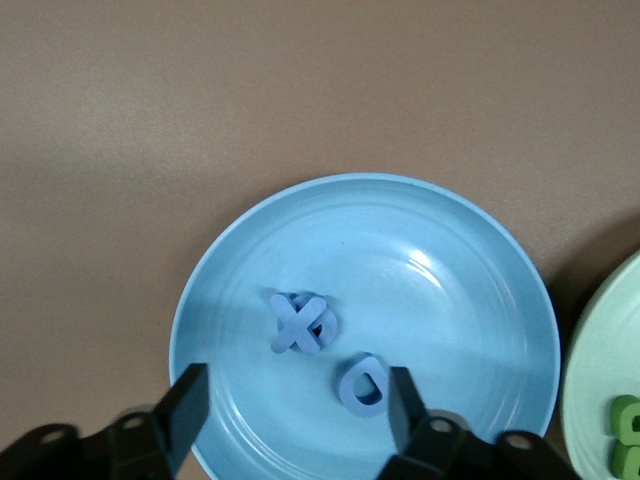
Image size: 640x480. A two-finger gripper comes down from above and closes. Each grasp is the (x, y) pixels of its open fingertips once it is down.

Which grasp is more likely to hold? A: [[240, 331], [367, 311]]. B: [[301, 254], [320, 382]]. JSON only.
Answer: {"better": "B", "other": "slips"}

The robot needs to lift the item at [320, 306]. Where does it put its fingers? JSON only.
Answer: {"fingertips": [[299, 256], [308, 383]]}

